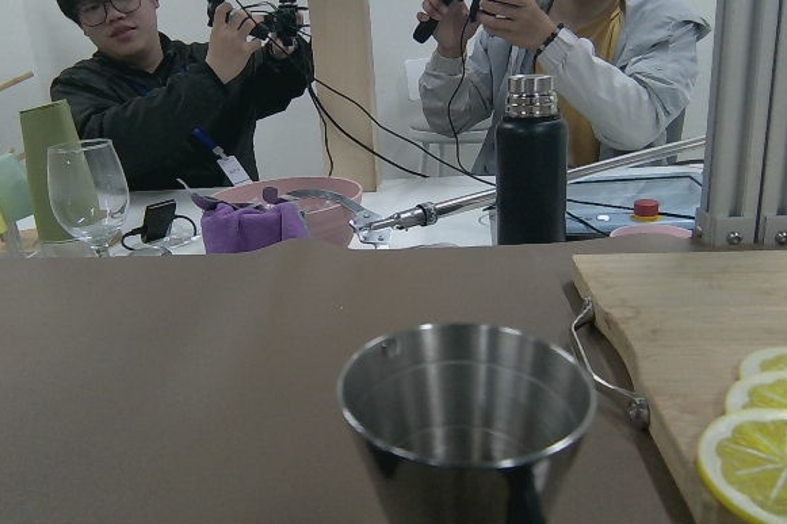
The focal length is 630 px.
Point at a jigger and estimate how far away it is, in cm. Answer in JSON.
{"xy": [469, 416], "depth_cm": 13.9}
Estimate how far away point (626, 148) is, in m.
1.122
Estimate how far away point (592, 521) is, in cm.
23.2
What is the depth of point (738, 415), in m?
0.242
